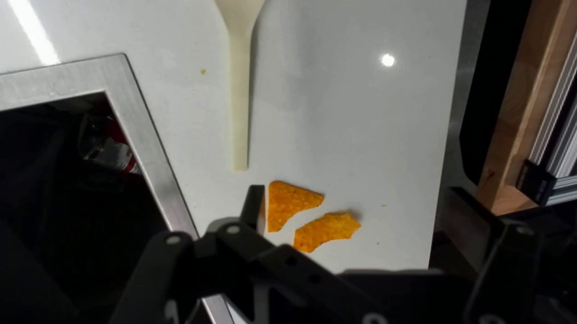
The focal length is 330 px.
- How much does the orange corn chip located at (335, 226) measure along its longest side, in inches?
= 2.1
- Distance, the orange corn chip located at (335, 226) to the spoon located at (241, 24), in inches?
= 6.7
- From where this photo was taken, how far away is the spoon, in inches?
= 6.9
